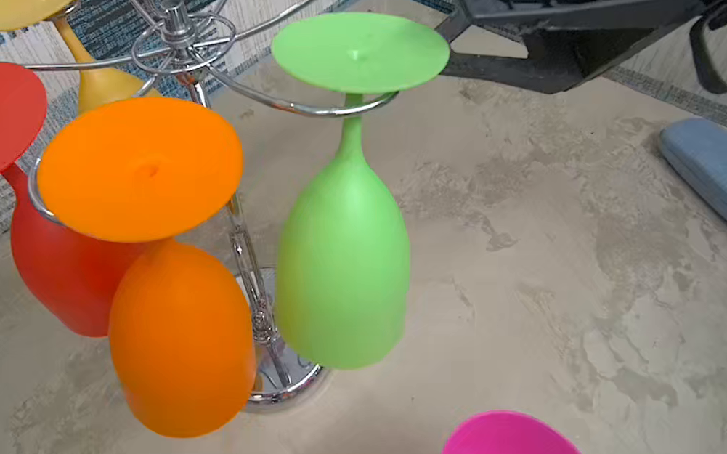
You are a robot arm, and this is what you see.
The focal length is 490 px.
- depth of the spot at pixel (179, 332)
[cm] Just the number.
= 21.9
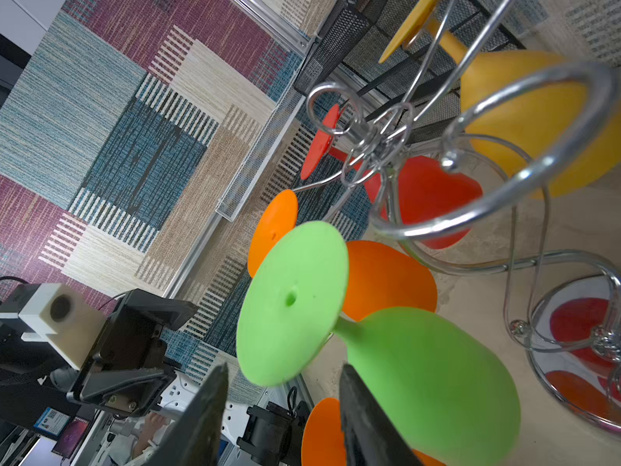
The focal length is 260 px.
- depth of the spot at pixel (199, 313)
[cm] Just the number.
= 75.6
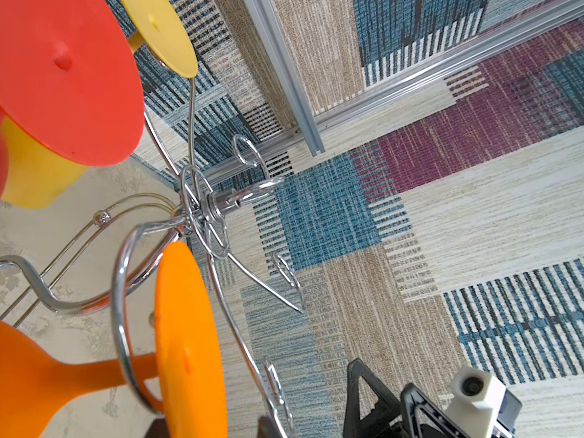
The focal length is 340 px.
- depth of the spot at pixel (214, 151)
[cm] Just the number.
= 84.9
